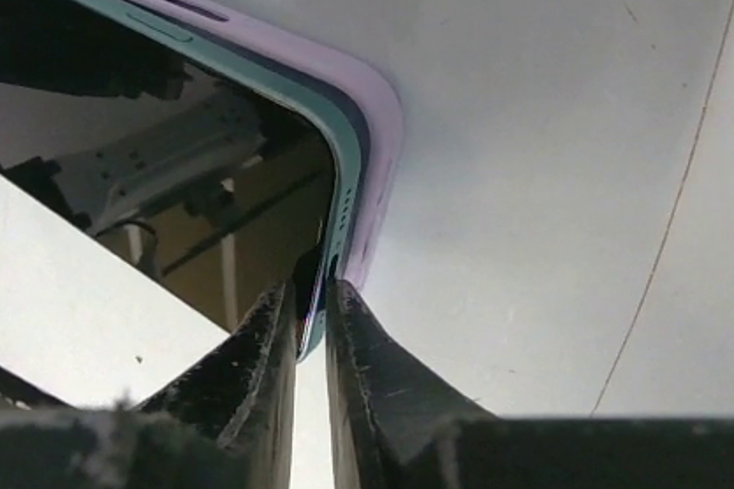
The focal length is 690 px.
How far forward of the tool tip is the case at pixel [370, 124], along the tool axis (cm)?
About 2.3 cm, forward only.

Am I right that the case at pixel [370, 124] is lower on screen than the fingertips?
No.

